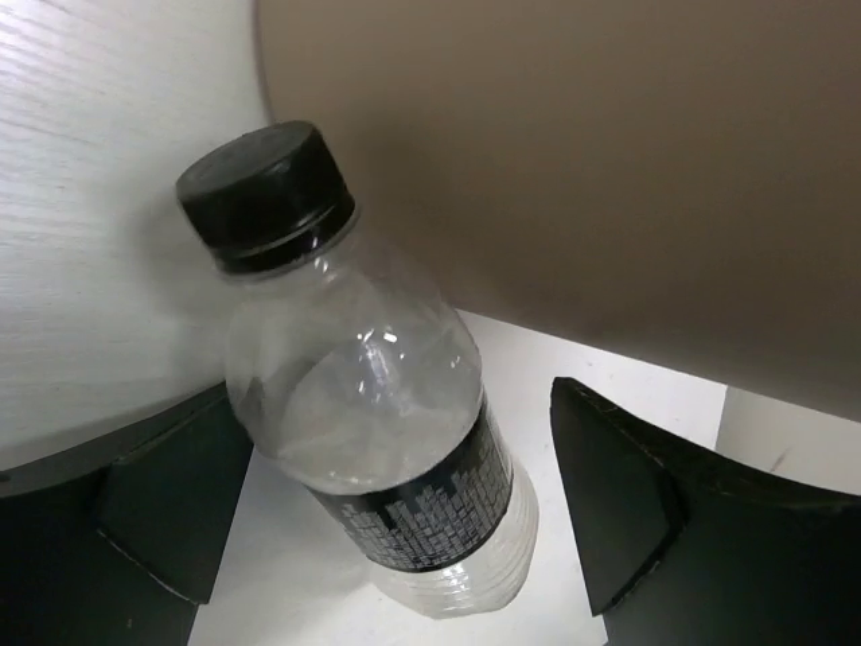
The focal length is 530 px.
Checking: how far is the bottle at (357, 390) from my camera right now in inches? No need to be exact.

4

